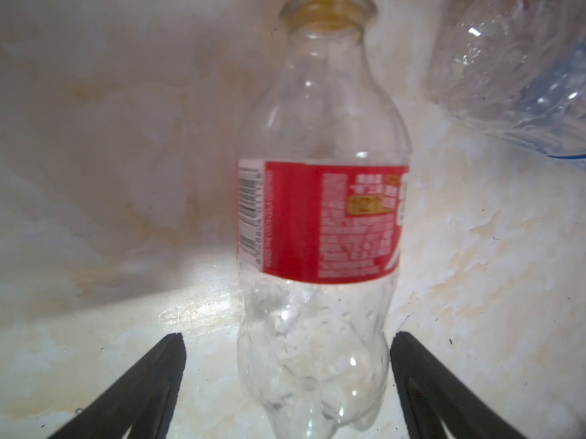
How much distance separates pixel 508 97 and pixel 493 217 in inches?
3.59

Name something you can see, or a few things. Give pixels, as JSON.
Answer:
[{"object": "red-labelled bottle", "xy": [319, 220]}]

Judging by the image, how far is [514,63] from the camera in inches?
4.37

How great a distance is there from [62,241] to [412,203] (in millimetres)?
177

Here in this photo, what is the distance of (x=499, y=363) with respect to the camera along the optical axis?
8.59 inches

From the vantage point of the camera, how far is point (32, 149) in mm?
89

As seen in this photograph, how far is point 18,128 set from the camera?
0.09 metres

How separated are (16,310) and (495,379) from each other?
12.87 inches

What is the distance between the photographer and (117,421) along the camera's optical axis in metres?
0.06

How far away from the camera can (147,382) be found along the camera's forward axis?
2.87 inches

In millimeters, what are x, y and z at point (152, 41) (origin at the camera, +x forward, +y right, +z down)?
(92, -55, -66)

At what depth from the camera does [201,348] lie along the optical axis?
13.0 centimetres

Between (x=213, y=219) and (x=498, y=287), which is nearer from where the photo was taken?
(x=213, y=219)

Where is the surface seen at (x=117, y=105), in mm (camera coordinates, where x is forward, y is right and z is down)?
(94, -70, -43)

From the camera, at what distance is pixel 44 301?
0.335 ft

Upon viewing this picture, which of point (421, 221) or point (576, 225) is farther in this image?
point (576, 225)

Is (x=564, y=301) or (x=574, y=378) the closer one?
(x=564, y=301)

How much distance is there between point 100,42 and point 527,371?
37.4cm
